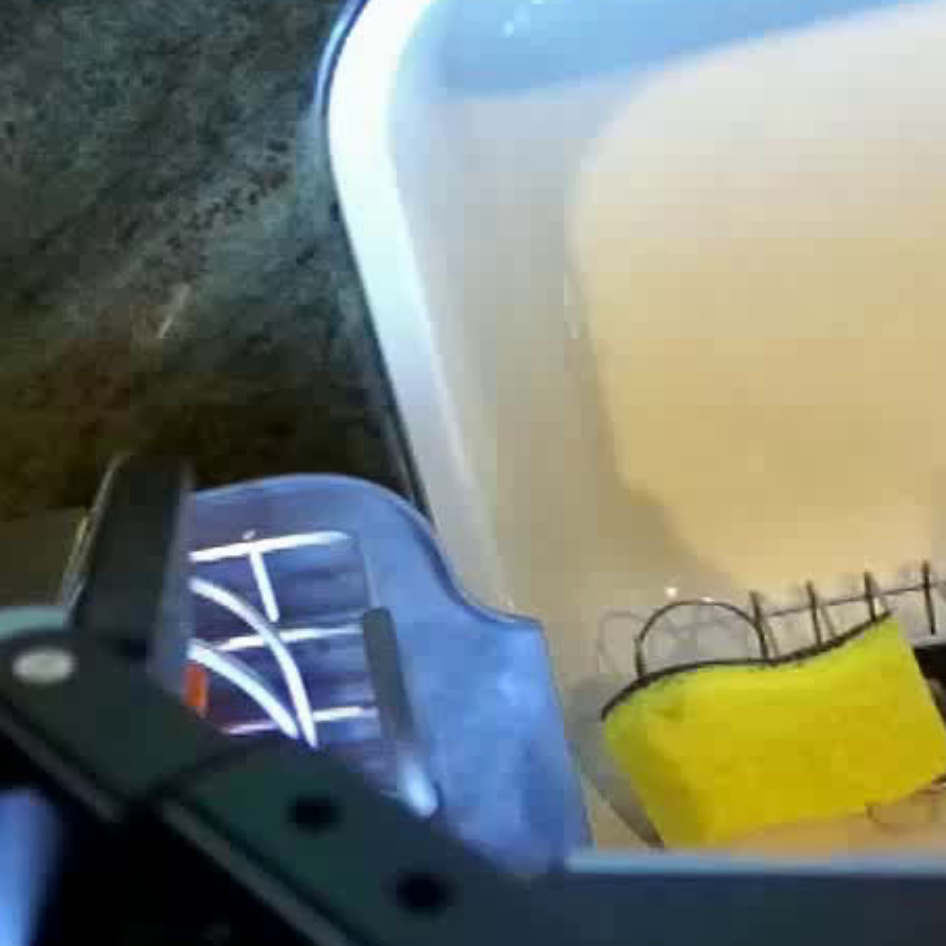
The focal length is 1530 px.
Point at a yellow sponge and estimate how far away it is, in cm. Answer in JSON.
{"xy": [757, 744], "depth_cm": 57.3}
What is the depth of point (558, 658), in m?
0.632
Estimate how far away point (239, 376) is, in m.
0.658
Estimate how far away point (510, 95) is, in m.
0.622
